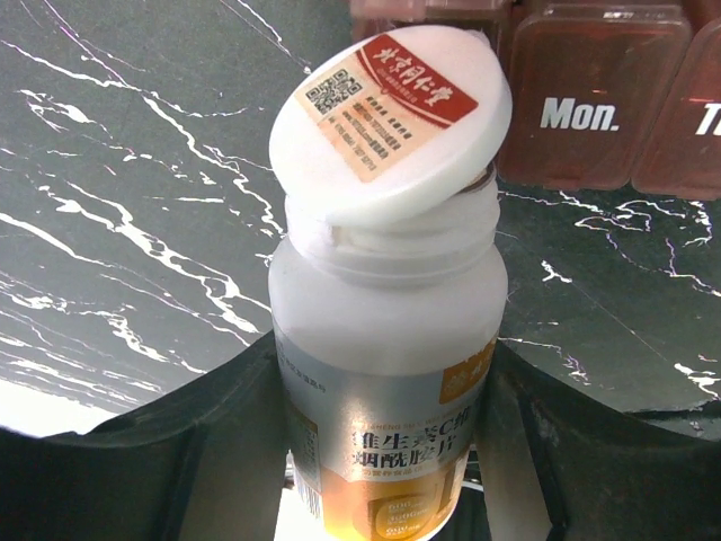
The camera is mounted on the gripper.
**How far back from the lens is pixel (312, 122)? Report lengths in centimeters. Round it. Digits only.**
8

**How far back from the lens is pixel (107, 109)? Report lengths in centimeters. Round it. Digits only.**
15

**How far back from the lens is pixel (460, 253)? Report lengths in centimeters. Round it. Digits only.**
8

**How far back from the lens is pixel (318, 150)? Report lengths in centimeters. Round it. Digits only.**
8

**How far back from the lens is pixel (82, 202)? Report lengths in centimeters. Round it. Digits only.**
19

